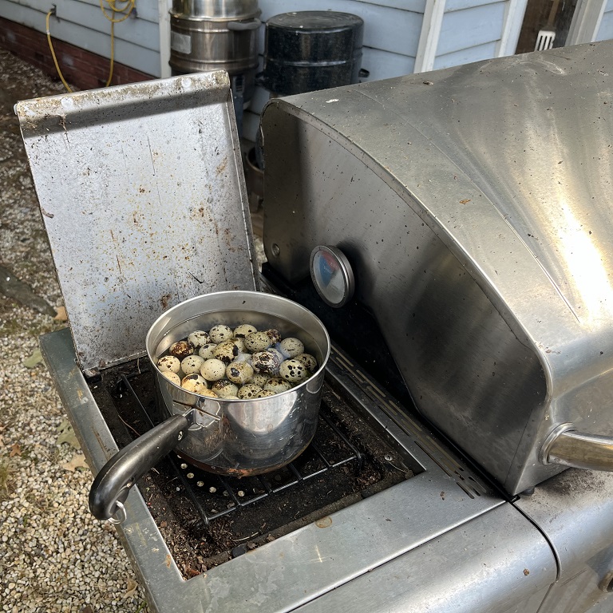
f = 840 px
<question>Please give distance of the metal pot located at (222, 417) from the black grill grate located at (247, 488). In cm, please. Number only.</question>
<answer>12.1</answer>
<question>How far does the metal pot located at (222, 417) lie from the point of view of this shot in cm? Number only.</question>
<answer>93.6</answer>
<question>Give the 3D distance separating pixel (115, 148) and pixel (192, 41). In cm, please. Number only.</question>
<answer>122.4</answer>
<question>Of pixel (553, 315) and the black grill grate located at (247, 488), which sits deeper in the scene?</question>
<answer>black grill grate located at (247, 488)</answer>
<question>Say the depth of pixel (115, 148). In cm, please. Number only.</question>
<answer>108.7</answer>
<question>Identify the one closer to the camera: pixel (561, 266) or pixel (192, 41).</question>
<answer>pixel (561, 266)</answer>
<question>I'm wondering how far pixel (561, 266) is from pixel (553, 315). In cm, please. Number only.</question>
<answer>6.1</answer>
